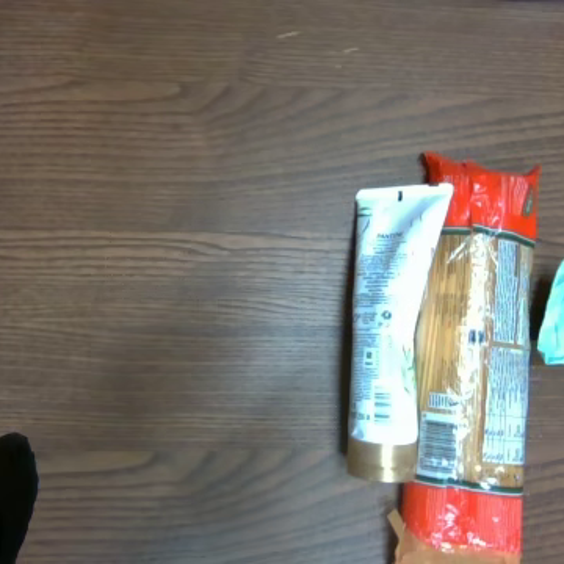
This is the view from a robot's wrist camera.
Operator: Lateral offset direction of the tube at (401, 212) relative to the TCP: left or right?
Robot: Right, judging by the image.
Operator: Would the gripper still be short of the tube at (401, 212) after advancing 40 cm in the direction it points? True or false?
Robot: false
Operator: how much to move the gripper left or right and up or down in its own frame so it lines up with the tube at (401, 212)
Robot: Move 7.8 cm right and 4.5 cm down.
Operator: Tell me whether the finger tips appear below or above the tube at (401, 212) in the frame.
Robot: The finger tips appear below the tube at (401, 212) in the frame.
